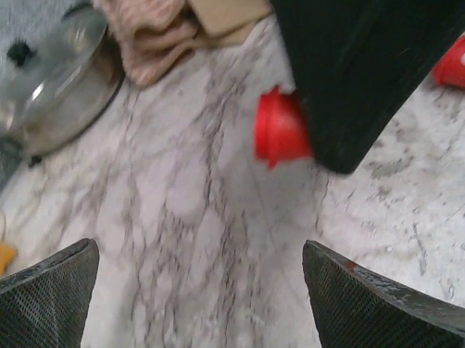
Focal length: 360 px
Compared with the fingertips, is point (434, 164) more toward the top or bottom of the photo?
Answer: top
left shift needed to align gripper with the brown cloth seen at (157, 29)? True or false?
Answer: true
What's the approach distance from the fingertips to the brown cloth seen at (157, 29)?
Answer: 40.0 cm
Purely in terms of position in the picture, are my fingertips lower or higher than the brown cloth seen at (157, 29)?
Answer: lower
